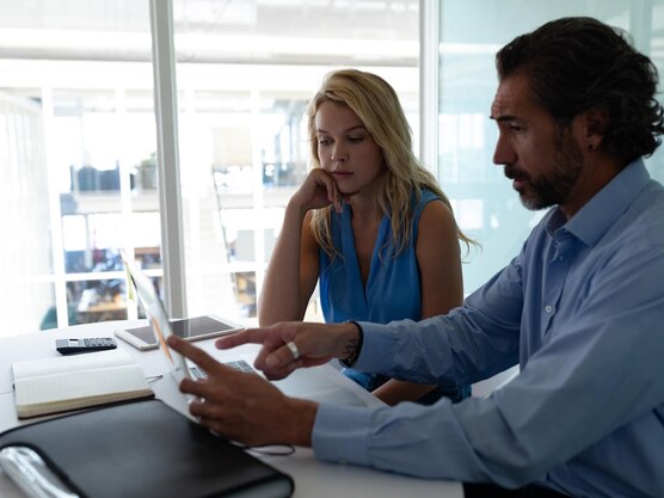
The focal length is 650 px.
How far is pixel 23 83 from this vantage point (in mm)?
3229

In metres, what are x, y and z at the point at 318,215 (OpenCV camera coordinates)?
(-0.04, -0.10, 2.02)

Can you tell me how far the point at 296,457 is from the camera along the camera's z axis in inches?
36.9

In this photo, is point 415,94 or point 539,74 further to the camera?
point 415,94

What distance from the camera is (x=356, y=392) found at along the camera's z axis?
48.8 inches

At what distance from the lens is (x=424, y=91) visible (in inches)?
134

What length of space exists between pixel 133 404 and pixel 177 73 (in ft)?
7.38

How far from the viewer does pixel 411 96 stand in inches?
143

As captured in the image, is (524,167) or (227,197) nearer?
(524,167)

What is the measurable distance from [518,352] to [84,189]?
2625 millimetres

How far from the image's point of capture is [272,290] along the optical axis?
6.14 feet

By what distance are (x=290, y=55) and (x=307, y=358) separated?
7.97 feet

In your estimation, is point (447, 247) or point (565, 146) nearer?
point (565, 146)

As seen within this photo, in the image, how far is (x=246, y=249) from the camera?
3.45m

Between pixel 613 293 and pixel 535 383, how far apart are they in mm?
173

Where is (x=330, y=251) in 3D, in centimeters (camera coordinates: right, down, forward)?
(-1, 1, 192)

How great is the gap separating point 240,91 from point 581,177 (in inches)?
96.1

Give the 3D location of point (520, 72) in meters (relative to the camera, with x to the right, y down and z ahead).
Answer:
(0.33, -0.31, 1.13)

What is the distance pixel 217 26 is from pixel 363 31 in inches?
29.8

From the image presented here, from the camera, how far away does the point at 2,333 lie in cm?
348

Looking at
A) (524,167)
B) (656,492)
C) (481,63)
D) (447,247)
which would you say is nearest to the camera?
(656,492)

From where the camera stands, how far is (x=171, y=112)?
296 cm

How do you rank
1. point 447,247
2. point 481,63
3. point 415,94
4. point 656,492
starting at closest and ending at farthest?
point 656,492 < point 447,247 < point 481,63 < point 415,94
